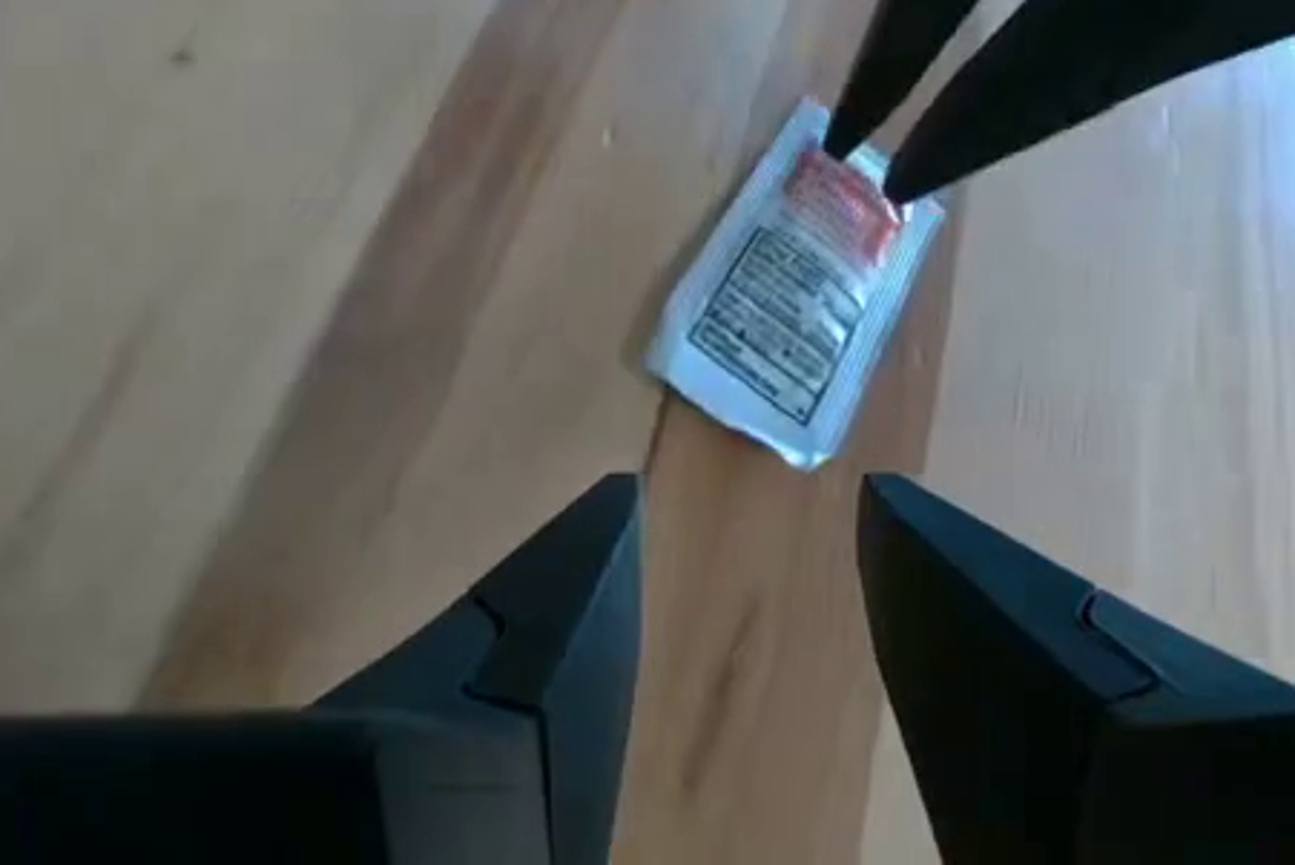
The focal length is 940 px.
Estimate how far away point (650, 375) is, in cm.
13.5
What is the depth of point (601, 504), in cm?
9.5
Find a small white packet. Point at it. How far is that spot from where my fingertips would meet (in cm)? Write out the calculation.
Where the fingertips would meet: at (764, 509), depth ≈ 10.9 cm
Small white packet: at (782, 314), depth ≈ 14.5 cm
Ahead = object depth - fingertip depth = 14.5 - 10.9 = 3.6 cm
Right of the fingertips ≈ 0.6 cm
Down from the fingertips ≈ -2.4 cm
Distance = √(ahead² + right² + down²) = √(3.6² + 0.6² + (-2.4)²) = 4.4 cm
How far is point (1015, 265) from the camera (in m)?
0.171
